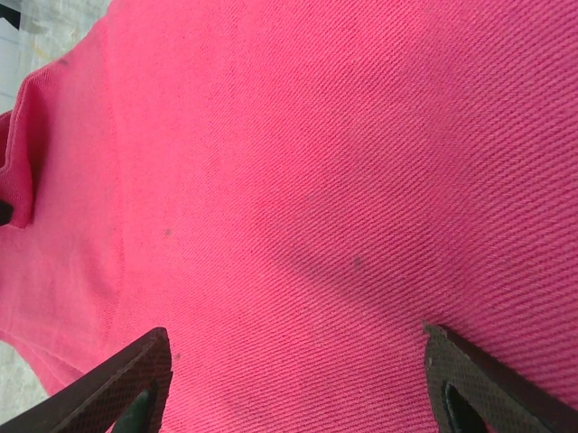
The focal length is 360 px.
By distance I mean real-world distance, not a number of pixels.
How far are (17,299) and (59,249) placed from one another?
0.280 ft

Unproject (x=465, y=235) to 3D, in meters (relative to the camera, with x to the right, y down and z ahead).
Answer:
(0.044, 0.005, 0.090)

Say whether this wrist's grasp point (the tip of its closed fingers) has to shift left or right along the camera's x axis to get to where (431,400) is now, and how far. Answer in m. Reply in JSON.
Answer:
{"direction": "right", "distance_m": 0.034}

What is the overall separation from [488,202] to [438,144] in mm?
20

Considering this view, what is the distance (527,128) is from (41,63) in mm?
468

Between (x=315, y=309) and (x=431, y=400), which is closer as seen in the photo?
(x=431, y=400)

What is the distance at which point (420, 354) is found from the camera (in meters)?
0.096

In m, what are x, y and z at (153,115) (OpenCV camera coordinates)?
(-0.073, -0.053, 0.185)

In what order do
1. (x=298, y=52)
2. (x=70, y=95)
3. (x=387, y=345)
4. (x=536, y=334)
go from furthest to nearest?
(x=70, y=95)
(x=298, y=52)
(x=387, y=345)
(x=536, y=334)

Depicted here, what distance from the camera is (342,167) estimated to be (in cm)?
11.2

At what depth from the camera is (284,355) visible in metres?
0.122

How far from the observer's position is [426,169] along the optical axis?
0.097m

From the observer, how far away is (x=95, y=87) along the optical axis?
228 millimetres

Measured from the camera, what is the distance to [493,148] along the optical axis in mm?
87

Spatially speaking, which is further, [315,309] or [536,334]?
[315,309]

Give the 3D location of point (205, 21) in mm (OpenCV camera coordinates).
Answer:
(-40, -89, 159)

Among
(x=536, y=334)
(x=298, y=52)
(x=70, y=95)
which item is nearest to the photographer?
(x=536, y=334)

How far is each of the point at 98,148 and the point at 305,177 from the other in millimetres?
167

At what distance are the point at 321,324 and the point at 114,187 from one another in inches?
6.21

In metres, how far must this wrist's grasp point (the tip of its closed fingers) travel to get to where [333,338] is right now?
0.019

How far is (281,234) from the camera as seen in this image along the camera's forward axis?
124 mm

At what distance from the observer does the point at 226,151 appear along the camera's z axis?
0.146 m

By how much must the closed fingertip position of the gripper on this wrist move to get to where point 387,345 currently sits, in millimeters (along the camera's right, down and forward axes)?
(25, 1, 5)

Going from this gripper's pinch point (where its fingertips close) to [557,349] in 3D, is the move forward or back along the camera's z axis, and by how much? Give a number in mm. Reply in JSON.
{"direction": "back", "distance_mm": 18}

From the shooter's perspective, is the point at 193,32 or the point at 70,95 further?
the point at 70,95

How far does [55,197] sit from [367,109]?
9.95 inches

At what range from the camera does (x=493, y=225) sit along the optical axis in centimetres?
8.6
